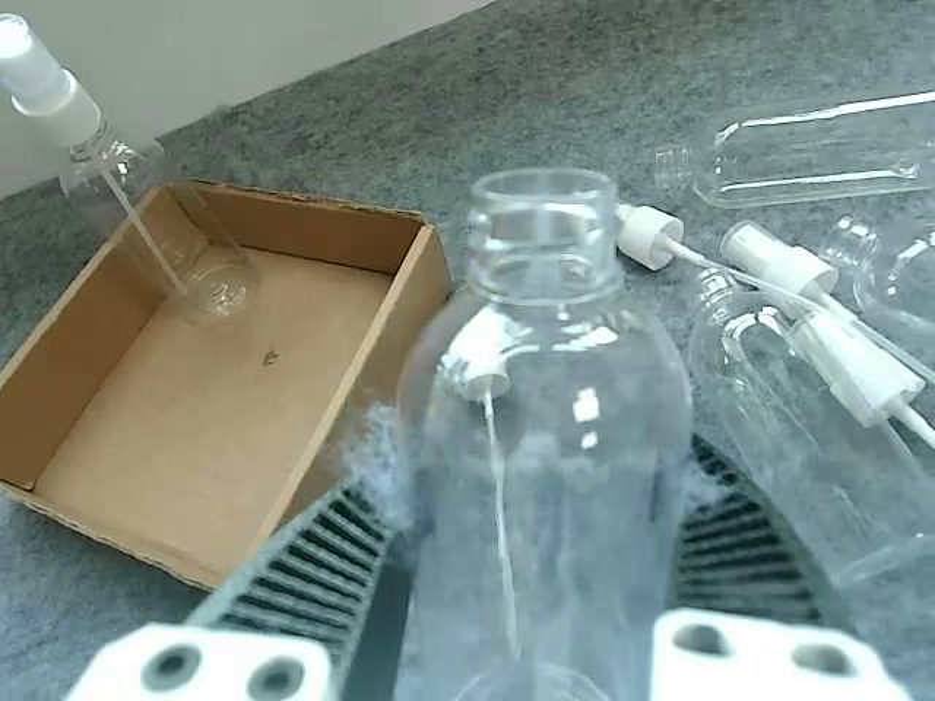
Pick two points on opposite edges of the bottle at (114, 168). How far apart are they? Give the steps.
Physical size ~ 3.5 cm
Opposite edges: (75, 205), (141, 143)
Size in the image = sqrt((141 - 75)**2 + (205 - 143)**2) = 91 px
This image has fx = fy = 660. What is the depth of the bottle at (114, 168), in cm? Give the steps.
Distance from the camera = focal length * physical size / size in the image = 660 * 3.5 / 91 = 25.4 cm
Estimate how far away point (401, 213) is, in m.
0.271
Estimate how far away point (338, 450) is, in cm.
23.3
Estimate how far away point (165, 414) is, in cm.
29.4
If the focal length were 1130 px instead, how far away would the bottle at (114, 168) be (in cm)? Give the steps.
Distance from the camera = focal length * physical size / size in the image = 1130 * 3.5 / 91 = 43.5 cm
